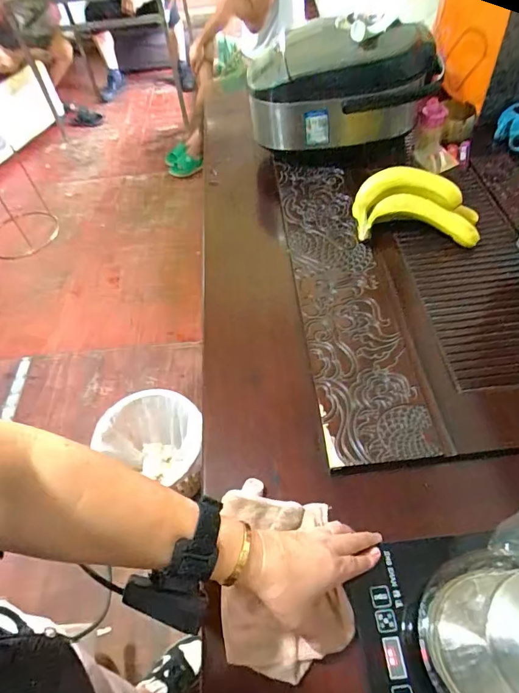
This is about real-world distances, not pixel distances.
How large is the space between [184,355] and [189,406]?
40.6cm

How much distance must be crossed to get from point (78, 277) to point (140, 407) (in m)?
0.954

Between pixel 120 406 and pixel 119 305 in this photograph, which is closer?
pixel 120 406

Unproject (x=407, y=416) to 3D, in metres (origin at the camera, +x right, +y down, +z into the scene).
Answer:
(0.191, 0.090, 0.541)

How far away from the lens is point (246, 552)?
353 millimetres

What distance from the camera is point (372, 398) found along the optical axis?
56.1 centimetres

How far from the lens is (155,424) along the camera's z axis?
1.159 m

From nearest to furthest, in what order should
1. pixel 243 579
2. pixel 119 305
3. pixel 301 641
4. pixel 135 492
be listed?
pixel 135 492 → pixel 243 579 → pixel 301 641 → pixel 119 305

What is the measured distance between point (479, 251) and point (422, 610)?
55.8cm

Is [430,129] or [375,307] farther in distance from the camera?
[430,129]

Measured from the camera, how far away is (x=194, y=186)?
2.100m

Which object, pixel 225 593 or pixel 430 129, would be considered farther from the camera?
pixel 430 129

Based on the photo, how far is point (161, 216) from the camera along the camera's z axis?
2.082 m

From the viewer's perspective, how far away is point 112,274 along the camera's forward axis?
177.3 cm

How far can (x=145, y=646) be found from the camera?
103.3 cm

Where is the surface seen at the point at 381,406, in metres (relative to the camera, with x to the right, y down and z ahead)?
(0.160, 0.079, 0.551)

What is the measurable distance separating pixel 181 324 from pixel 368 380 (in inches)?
44.29

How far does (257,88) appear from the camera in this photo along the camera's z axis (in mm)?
855

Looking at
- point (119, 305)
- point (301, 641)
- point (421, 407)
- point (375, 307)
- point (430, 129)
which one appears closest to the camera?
point (301, 641)

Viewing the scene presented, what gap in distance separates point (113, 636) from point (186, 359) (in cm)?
82.8

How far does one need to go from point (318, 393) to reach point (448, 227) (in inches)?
14.96

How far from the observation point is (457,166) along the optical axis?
82.0 centimetres

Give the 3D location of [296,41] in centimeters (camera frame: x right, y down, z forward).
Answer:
(7.8, -64.2, 88.1)
